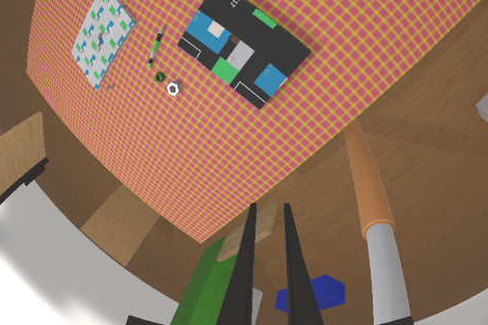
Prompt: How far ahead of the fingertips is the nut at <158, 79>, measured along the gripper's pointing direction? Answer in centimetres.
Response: 34.1 cm in the pointing direction.

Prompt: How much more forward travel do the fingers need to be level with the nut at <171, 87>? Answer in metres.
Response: 0.336 m or so.

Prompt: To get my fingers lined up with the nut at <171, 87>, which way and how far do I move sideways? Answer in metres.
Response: Estimate: 0.203 m to the left.

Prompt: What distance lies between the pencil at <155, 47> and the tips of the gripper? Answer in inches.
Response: 16.3 in from the fingertips.

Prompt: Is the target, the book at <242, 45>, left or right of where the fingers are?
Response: Left.

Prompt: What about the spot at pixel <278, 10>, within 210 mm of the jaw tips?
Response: no

